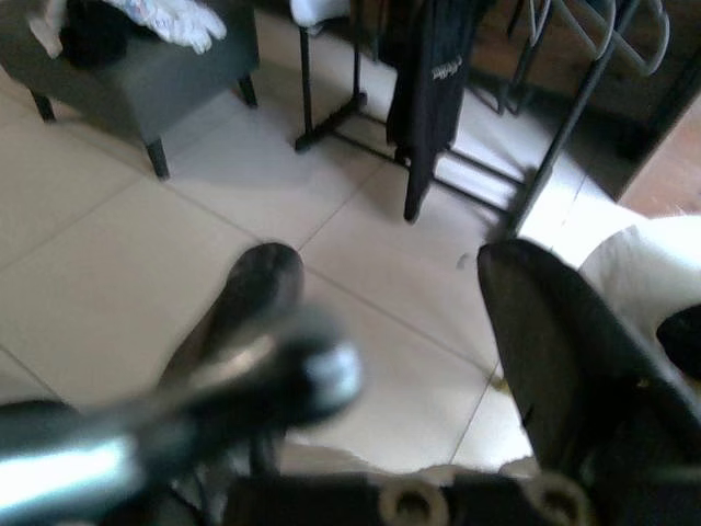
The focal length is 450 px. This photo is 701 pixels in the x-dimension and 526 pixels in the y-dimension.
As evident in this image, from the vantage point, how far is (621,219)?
45.39 inches

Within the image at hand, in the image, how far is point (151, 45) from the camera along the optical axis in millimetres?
1049

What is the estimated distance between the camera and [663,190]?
42.96 inches

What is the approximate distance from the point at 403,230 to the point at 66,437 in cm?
106.8

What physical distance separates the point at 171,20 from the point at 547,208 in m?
1.071

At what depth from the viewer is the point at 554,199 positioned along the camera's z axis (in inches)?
46.98

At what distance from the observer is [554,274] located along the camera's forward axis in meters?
0.081

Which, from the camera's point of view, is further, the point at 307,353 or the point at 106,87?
the point at 106,87

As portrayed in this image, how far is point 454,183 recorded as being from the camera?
122.9 centimetres

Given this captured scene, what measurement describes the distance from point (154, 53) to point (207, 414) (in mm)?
1171

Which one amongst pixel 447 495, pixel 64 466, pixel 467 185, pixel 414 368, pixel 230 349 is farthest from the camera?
pixel 467 185

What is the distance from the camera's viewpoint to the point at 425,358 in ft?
3.071

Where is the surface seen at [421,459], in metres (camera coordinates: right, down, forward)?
(0.133, 0.387, 0.834)

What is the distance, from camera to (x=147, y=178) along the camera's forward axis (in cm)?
123.0

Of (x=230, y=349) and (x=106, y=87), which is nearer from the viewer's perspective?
(x=230, y=349)

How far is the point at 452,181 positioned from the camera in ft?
4.047

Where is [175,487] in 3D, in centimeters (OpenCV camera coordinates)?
(-3.2, 4.1, 7.8)

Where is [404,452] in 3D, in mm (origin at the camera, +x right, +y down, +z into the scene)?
(102, 374, 840)

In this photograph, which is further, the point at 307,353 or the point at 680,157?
the point at 680,157

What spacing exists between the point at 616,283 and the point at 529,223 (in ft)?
1.941

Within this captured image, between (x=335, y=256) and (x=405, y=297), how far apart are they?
19.9 cm

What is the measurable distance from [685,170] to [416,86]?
27.86 inches

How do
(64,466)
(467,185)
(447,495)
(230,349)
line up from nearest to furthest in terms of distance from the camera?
1. (447,495)
2. (64,466)
3. (230,349)
4. (467,185)
